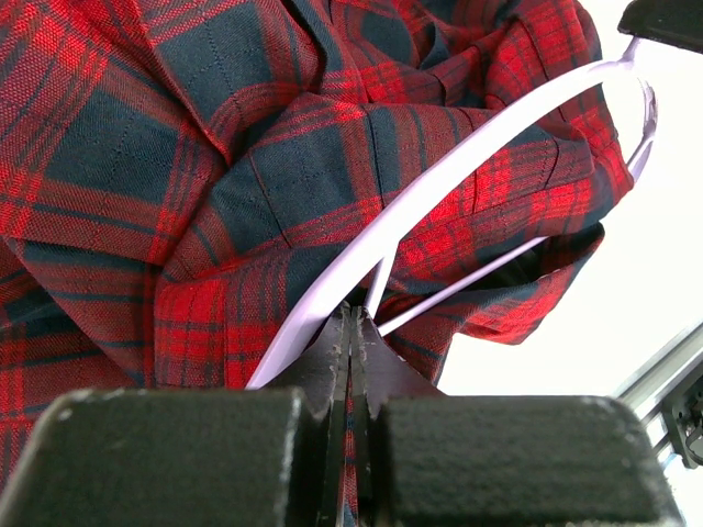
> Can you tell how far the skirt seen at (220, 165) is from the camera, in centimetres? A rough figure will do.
It's 21 centimeters away.
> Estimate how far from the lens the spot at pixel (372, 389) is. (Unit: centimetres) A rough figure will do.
The spot at pixel (372, 389) sits about 8 centimeters away.
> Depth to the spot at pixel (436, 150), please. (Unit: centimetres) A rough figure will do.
Roughly 21 centimeters from the viewpoint.
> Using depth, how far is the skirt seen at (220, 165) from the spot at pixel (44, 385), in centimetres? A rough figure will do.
~13 centimeters
